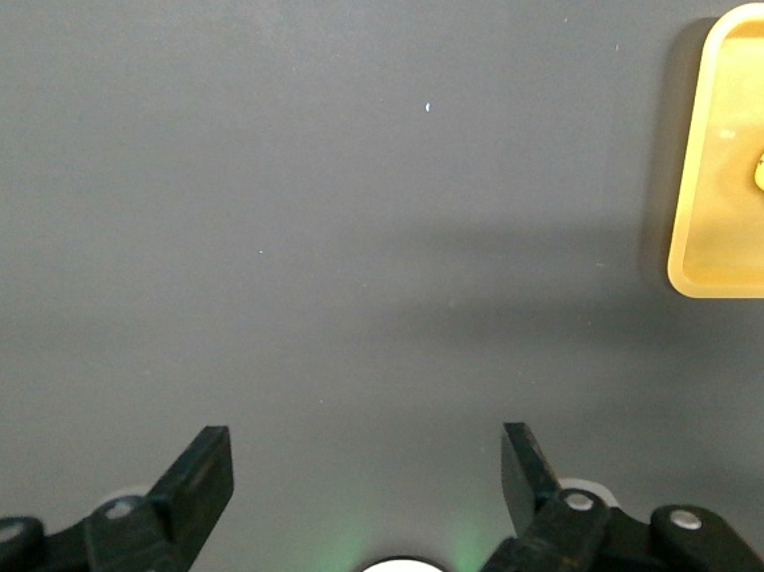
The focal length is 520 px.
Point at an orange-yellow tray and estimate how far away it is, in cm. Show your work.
Location: (740, 245)
Endpoints: (745, 5), (745, 297)
Apparent span = 297 - 5 = 292 px
Physical span ~ 26.4 cm
Depth = focal length * physical span / apparent span = 520 * 26.4 / 292 = 47.0 cm
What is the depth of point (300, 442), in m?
0.59
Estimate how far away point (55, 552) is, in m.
0.10
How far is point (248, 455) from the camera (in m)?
0.60
